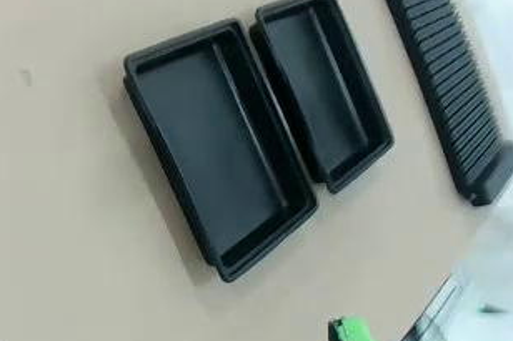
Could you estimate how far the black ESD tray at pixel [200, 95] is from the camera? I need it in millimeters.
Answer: 512 mm
